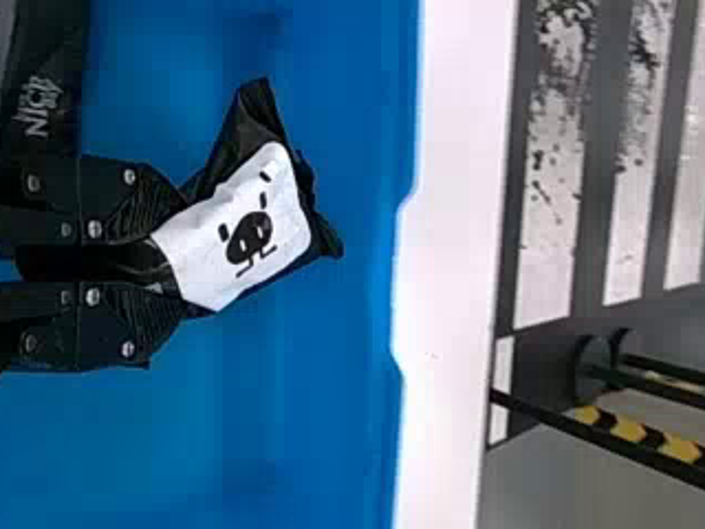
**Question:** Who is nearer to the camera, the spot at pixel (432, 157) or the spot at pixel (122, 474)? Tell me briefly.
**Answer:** Pretty sure it's the spot at pixel (122, 474).

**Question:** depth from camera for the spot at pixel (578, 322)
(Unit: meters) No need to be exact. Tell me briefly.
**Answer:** I'd estimate 2.1 m.

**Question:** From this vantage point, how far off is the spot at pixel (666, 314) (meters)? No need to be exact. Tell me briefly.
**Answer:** About 2.8 m.

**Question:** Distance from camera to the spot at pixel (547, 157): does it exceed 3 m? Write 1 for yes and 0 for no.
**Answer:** 0

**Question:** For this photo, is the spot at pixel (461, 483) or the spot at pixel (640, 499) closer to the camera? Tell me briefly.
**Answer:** The spot at pixel (461, 483) is nearer.

